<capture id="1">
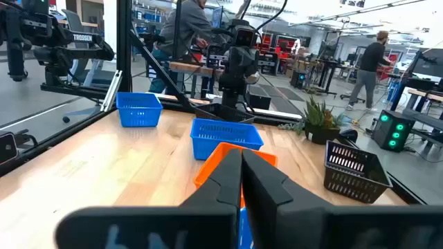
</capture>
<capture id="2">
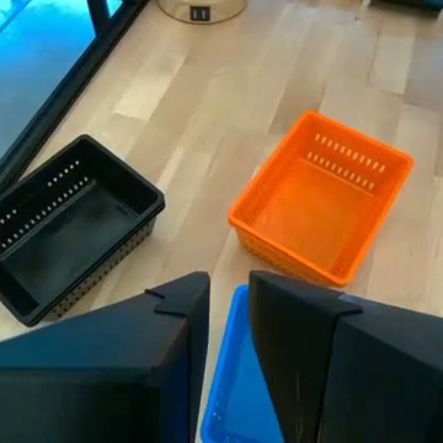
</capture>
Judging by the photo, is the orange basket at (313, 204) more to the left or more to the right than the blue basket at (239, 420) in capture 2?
right
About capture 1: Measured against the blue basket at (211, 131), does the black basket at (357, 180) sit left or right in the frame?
right
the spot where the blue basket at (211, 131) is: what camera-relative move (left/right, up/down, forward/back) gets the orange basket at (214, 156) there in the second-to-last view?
left by 1.2cm; up by 3.8cm; forward by 14.9cm
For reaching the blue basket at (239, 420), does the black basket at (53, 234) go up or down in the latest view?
down
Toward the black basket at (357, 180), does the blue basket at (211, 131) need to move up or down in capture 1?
down
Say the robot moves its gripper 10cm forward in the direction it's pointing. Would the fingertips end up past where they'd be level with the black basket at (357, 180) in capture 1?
nope
